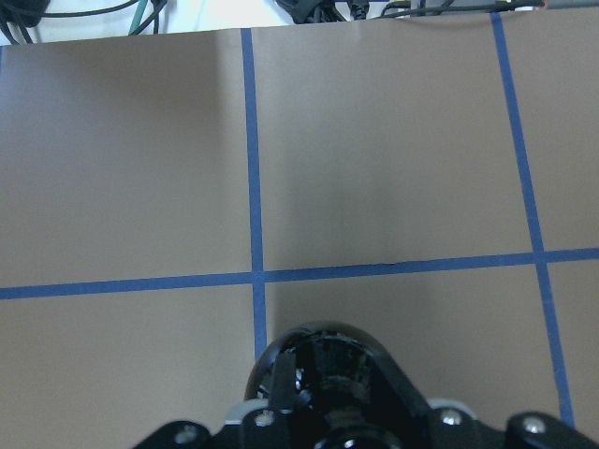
Tell me the distance from the viewpoint to point (528, 357). I need it in mm. Return JSON.

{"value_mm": 352}

Point (110, 128) is how far from point (34, 429), in mm? Return JSON.

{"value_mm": 259}

In terms of depth, which comes first from the camera: point (110, 128) or point (34, 429)? Return JSON.

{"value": "point (34, 429)"}

Is point (558, 142) more than 200 millimetres from where the picture was taken? Return JSON.

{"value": true}

Camera-to-point (4, 255) range, in mm? Return JSON.

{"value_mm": 371}

What distance separates point (494, 210) from the camera, in mm? Return JSON.

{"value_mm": 378}

